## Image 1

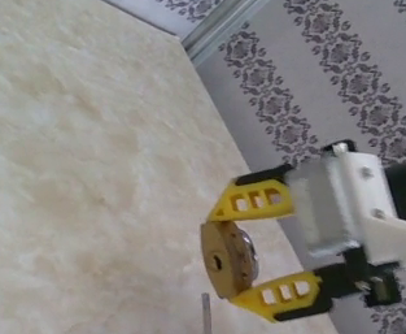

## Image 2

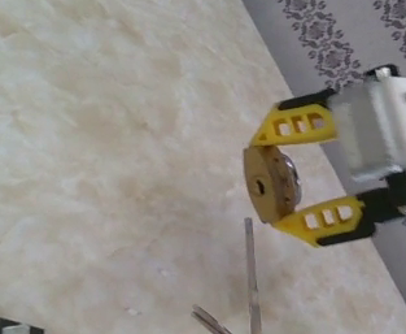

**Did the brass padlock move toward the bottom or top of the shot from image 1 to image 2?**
top

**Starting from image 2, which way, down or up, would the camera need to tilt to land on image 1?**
up

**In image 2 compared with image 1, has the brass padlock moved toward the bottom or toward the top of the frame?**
toward the top

